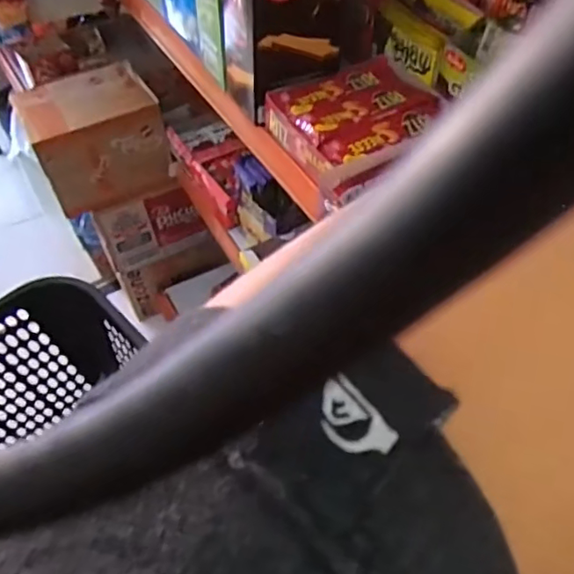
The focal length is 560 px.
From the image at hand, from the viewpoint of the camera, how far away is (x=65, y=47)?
4.742 ft

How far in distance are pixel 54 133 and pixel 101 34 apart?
46.6 centimetres

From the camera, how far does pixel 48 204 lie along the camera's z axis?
212.6 centimetres

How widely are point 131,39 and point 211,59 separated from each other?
2.906 feet

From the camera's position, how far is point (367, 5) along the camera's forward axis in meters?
0.705

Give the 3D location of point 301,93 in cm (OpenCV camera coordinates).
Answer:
(1.9, -22.7, 66.1)

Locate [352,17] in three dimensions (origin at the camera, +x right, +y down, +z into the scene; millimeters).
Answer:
(85, -340, 706)

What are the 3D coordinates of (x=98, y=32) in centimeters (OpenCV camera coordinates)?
(-49.1, -66.8, 152.6)

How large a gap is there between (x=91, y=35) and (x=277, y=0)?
112.1 centimetres

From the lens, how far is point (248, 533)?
0.319 ft

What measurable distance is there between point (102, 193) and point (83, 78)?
249 millimetres

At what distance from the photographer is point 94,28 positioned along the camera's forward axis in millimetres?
1525

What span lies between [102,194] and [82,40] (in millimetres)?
503

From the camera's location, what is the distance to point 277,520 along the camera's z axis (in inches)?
3.93

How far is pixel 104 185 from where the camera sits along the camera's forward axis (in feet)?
4.202

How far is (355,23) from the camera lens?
0.709m

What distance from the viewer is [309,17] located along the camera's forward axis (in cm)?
62.3

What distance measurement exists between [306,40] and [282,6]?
5.2 cm
